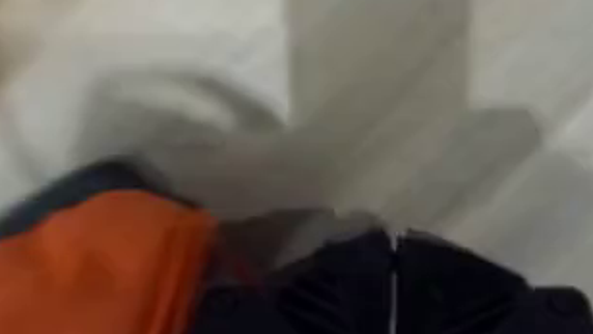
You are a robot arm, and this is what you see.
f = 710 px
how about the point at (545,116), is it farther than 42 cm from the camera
no
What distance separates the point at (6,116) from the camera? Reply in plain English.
That's 24 cm.
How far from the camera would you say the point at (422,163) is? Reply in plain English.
The depth is 24 cm.
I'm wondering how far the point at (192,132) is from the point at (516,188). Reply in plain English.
About 11 cm, straight-line.
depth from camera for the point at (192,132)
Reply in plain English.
I'd estimate 24 cm.
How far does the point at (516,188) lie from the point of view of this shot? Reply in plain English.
The camera is 24 cm from the point at (516,188).
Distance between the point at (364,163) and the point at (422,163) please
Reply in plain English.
Estimated: 2 cm.
